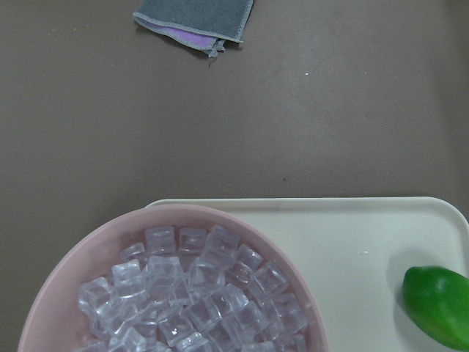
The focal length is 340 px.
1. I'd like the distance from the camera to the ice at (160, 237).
That's 26.5 cm.
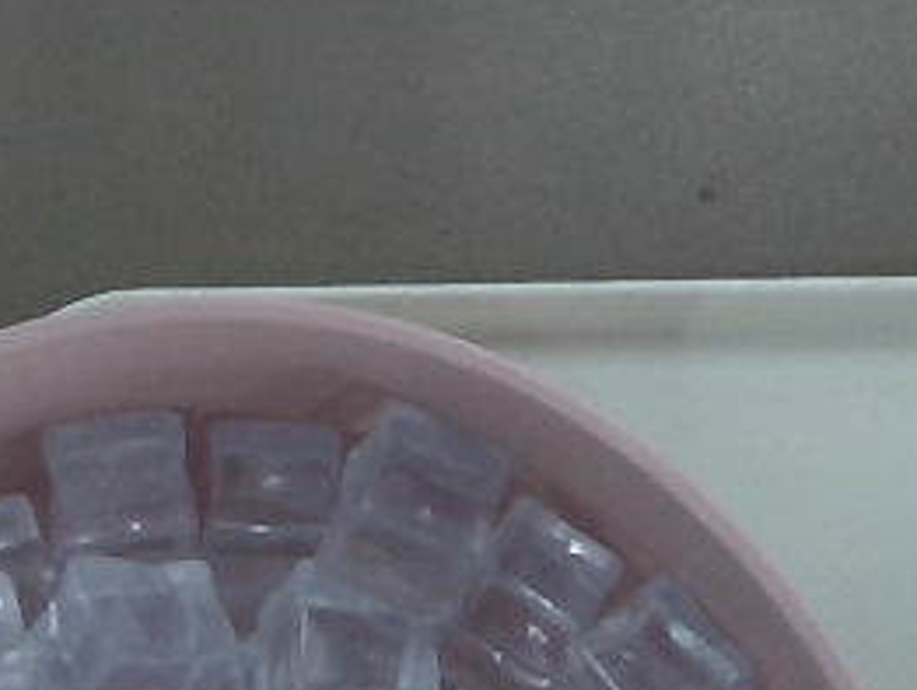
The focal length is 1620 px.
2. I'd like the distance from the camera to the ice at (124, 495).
That's 25.6 cm.
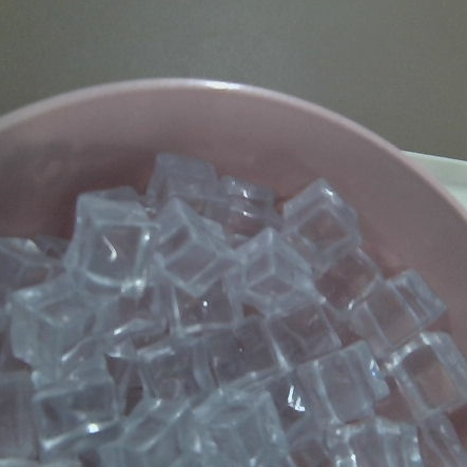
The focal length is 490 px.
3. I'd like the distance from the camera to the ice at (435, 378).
That's 19.4 cm.
